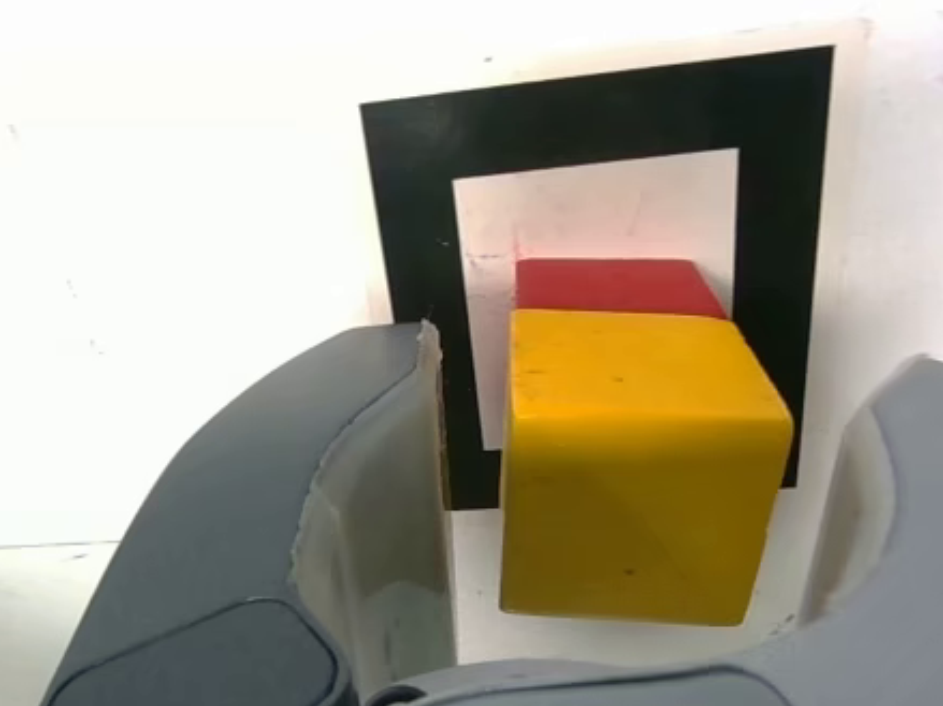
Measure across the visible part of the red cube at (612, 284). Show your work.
Real size ≈ 4.0 cm
Edge pixels: (517, 280), (714, 290)
Size in pixels = √((714 - 517)² + (290 - 280)²) = 197 px
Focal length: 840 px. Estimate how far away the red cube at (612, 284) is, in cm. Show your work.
Distance from the camera = focal length · real size / size in pixels = 840 · 4.0 / 197 = 17.1 cm
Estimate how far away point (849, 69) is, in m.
0.169
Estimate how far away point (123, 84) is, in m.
0.181
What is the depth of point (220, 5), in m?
0.172
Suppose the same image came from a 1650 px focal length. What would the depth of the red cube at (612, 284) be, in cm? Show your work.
Distance from the camera = focal length · real size / size in pixels = 1650 · 4.0 / 197 = 33.5 cm
